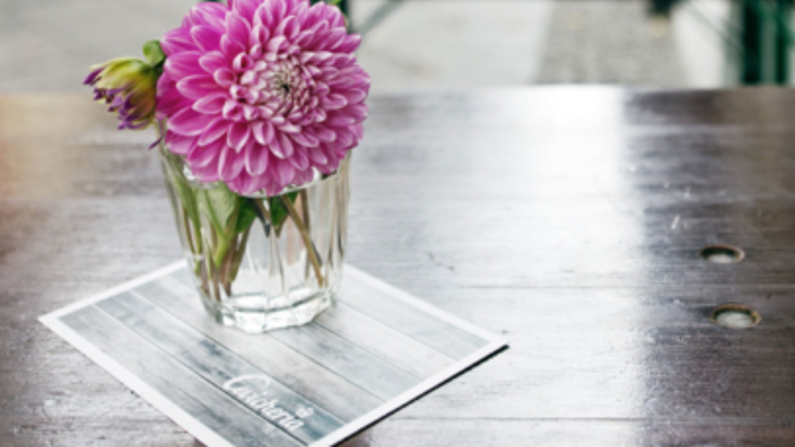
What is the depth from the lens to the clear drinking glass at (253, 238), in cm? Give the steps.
Edges: (166, 188), (349, 188)
True size parallel to the image plane: about 11.2 cm
Size in the image = 349 - 166 = 183 px
Focal length: about 1110 px
Depth = focal length * true size / size in the image = 1110 * 11.2 / 183 = 67.9 cm
